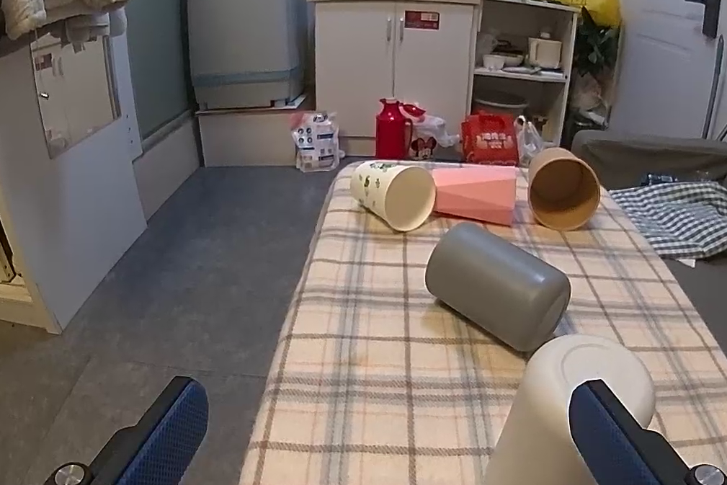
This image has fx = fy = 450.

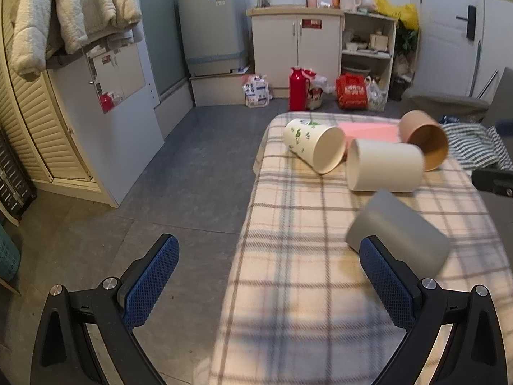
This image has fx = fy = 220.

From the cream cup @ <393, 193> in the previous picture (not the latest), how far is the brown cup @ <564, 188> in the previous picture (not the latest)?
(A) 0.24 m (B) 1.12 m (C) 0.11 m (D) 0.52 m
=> (A)
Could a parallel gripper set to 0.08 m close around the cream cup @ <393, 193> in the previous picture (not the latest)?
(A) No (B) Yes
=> (A)
